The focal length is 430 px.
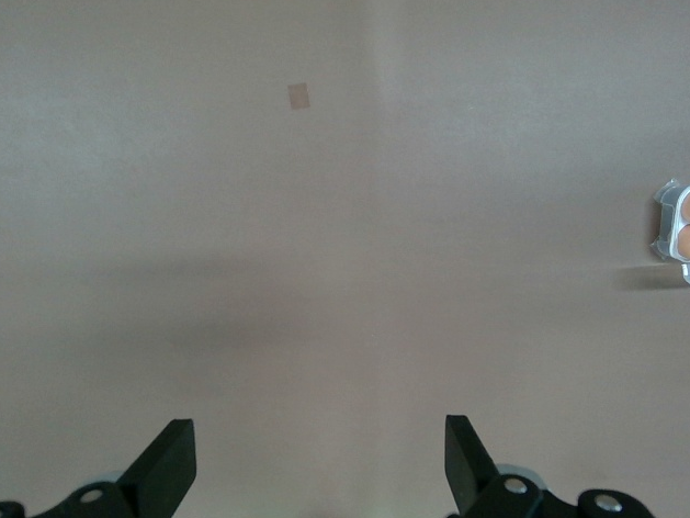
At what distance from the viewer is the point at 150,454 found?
0.123 m

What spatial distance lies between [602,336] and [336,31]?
54.9 centimetres

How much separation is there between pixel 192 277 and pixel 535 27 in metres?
0.543

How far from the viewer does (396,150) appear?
55.0 centimetres

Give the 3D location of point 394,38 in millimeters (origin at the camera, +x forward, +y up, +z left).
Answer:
(522, 270, -61)

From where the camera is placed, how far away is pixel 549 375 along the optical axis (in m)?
0.611

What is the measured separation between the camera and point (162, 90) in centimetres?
53.5

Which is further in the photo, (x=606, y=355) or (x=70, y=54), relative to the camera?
(x=606, y=355)

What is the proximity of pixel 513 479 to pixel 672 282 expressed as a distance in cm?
63.5

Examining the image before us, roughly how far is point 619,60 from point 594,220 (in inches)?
7.84

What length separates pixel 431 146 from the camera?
549 millimetres

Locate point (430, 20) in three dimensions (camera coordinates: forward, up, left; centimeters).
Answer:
(51.8, 29.1, -10.4)

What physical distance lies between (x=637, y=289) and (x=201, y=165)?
61.9 cm

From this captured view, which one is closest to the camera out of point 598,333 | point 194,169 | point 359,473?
point 194,169

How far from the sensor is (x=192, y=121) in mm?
542

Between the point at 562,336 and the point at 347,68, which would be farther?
the point at 562,336

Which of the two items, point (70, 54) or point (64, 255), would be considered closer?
point (70, 54)

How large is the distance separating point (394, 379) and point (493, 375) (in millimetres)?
144

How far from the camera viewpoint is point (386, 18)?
518mm

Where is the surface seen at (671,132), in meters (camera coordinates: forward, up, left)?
(0.544, 0.164, -0.423)

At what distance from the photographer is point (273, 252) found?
0.576 metres

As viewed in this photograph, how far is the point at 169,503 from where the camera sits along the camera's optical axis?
0.126 metres

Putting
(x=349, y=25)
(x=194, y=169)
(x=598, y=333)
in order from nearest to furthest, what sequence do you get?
(x=349, y=25) → (x=194, y=169) → (x=598, y=333)
